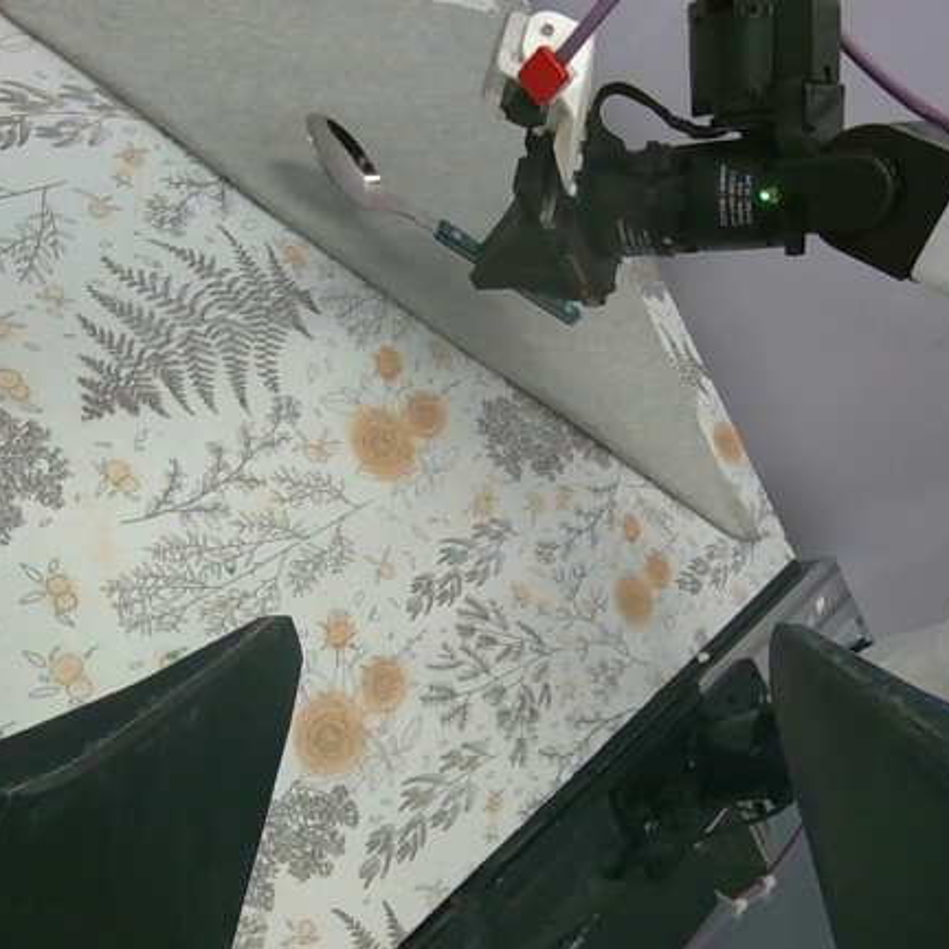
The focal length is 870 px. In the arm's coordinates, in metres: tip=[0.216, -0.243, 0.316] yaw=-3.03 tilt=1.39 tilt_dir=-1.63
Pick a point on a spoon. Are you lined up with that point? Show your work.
Spoon: at (354, 154)
Going straight down, the gripper lands at: (43, 808)
Offset right in the image ≈ 0.066 m
Offset up in the image ≈ 0.375 m
Image right, in the arm's axes = (cos(yaw), sin(yaw)) = (cos(-3.03), sin(-3.03)) = (-0.994, -0.111)
Image up, in the arm's axes = (-sin(yaw), cos(yaw)) = (0.111, -0.994)
Move = offset right * image right + offset up * image up = 0.066 * (-0.994, -0.111) + 0.375 * (0.111, -0.994) = (-0.024, -0.380) m
Target = tip + move = (0.216, -0.243) + (-0.024, -0.380) = (0.192, -0.623) m
Length of the move = sqrt((-0.024)^2 + (-0.380)^2) = 0.381 m
Lined up (within 0.02 m)? 0.381 >= 0.02, so no
